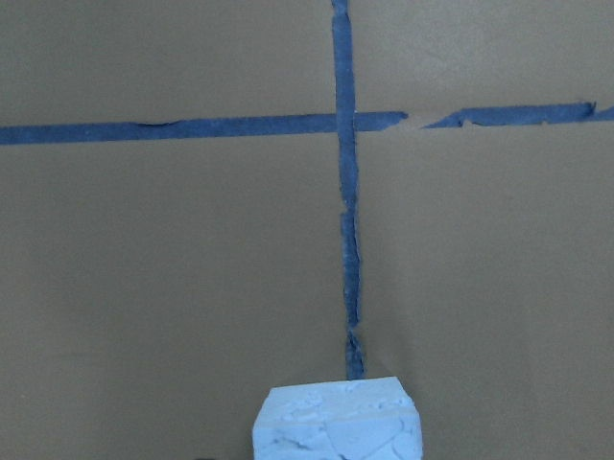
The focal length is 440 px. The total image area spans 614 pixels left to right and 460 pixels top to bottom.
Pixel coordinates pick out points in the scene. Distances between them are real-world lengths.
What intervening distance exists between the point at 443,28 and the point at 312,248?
138 millimetres

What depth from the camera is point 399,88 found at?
0.235 m

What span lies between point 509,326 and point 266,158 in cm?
15.1

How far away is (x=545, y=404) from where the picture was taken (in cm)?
22.1

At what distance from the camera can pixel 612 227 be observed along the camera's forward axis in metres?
0.227

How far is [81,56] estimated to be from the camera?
23.9 centimetres

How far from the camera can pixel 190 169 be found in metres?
0.233

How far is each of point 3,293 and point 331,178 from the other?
18.1 cm

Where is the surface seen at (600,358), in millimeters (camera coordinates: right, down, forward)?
(148, 66, 222)

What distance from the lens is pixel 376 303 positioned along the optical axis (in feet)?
0.741

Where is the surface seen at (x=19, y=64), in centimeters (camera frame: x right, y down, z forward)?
(-15.6, -8.9, 23.9)

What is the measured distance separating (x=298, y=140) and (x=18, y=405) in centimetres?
19.8

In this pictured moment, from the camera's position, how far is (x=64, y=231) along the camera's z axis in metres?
0.231

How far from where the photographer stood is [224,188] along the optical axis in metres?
0.232

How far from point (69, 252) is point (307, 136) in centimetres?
13.8

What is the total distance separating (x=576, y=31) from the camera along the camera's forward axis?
9.27 inches

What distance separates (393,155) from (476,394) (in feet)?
0.420

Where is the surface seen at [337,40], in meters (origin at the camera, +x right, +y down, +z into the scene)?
(0.016, -0.101, 0.237)
